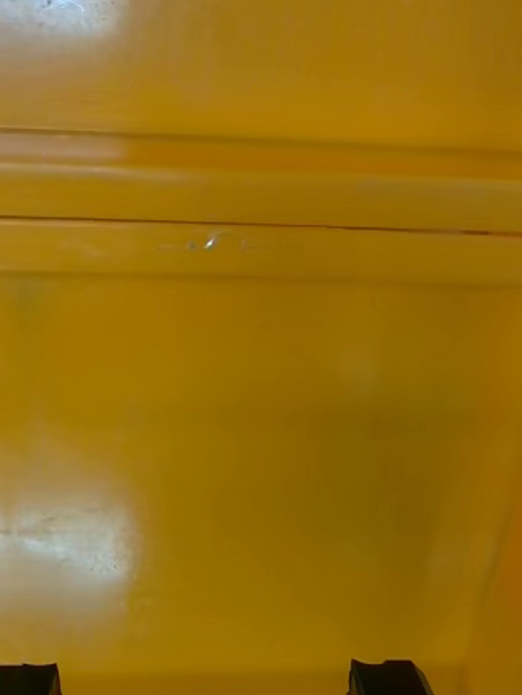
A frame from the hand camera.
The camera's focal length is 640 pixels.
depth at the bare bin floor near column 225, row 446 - 281 millimetres
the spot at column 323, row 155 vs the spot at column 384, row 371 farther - the spot at column 384, row 371
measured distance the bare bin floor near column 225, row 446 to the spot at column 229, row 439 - 3 millimetres
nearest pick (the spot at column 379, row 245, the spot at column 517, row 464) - the spot at column 379, row 245
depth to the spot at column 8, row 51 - 217 millimetres
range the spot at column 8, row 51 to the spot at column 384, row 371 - 188 millimetres
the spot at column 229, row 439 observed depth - 280 millimetres
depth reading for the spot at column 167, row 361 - 263 millimetres
